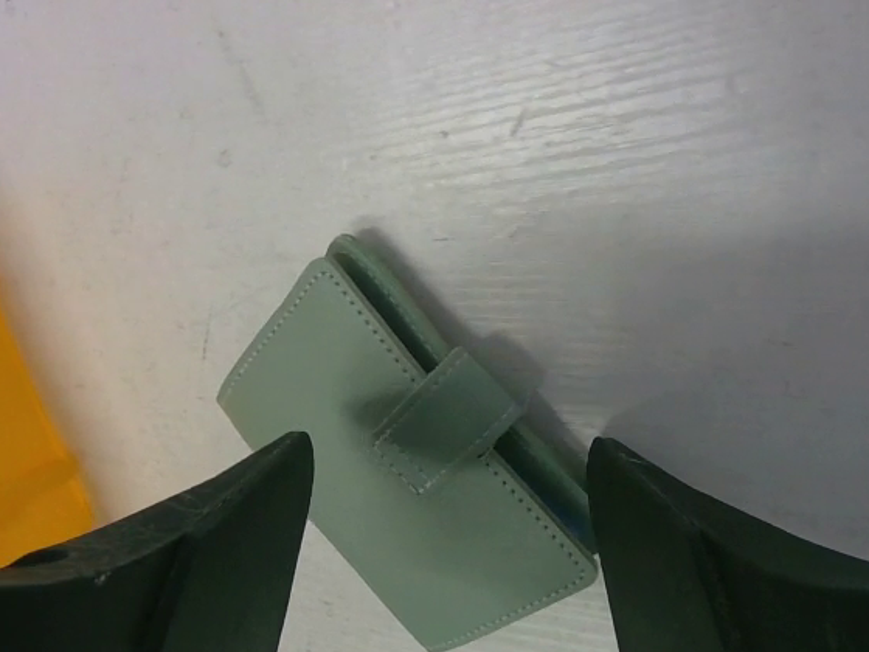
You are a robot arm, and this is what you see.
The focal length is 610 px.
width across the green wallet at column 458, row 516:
10 cm
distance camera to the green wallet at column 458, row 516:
16 cm
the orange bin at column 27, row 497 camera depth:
24 cm
